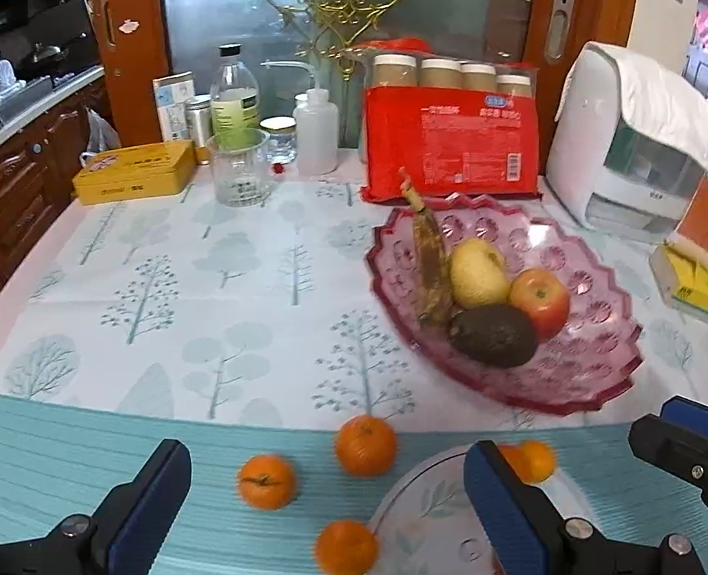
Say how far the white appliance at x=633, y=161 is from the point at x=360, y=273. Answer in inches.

17.8 in

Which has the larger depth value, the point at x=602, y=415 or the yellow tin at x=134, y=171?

the yellow tin at x=134, y=171

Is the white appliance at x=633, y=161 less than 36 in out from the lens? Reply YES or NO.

YES

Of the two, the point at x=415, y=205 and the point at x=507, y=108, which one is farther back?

the point at x=507, y=108

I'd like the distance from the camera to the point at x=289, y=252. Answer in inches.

17.6 in

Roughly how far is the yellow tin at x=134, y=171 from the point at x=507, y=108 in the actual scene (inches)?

21.4 in

